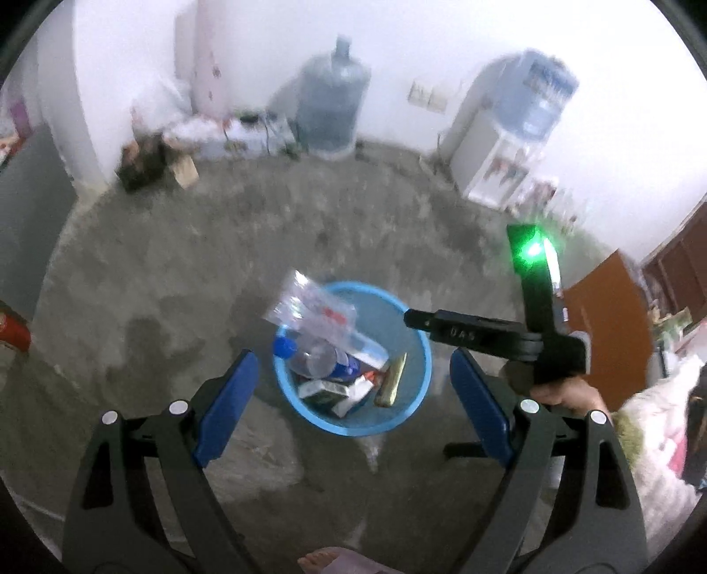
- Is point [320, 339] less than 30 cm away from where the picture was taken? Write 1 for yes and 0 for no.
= 0
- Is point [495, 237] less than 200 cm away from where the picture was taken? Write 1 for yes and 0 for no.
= 1
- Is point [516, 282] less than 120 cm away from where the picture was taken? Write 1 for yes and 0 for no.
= 1
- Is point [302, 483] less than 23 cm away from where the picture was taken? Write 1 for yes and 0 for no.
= 0
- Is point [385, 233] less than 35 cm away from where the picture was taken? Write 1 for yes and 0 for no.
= 0
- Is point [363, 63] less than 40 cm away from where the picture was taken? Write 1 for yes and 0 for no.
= 0
